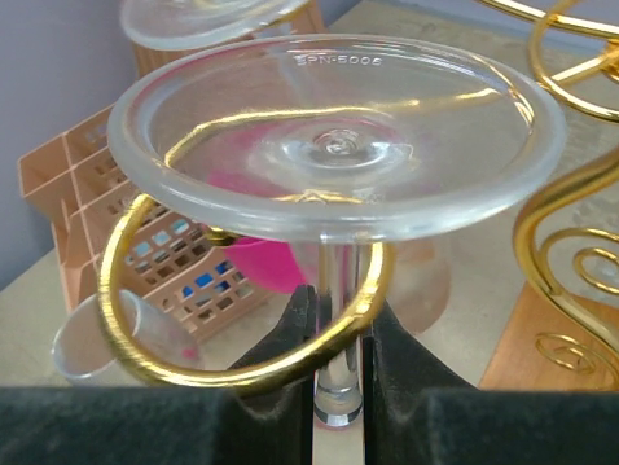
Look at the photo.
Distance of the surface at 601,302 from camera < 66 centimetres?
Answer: Yes
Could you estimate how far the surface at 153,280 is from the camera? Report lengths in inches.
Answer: Roughly 21 inches
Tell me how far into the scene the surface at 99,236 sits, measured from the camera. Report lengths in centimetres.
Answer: Roughly 53 centimetres
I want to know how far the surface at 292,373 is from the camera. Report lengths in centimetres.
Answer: Roughly 8 centimetres
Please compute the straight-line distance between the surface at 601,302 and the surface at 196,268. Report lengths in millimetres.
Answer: Roughly 327 millimetres
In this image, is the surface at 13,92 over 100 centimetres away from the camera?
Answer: No
